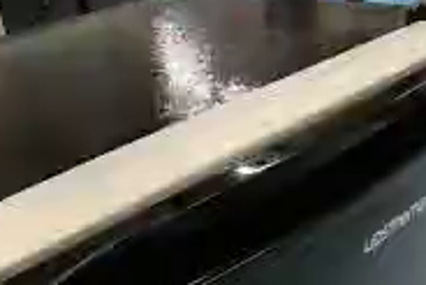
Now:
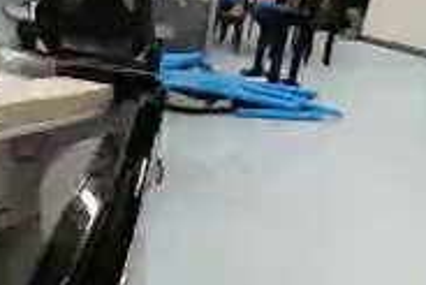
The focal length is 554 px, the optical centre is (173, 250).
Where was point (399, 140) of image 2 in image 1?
out of view
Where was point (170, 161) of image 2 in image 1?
hidden
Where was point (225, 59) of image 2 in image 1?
out of view
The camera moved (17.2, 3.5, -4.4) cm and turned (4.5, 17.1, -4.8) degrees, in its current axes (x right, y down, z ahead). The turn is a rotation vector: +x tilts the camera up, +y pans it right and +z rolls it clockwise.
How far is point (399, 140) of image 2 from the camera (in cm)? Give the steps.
Same point in image 1: out of view, so can't triangulate
Estimated depth ≈ 351.8 cm
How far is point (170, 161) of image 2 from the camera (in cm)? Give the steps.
Same point in image 1: hidden, so can't triangulate
Estimated depth ≈ 269.2 cm
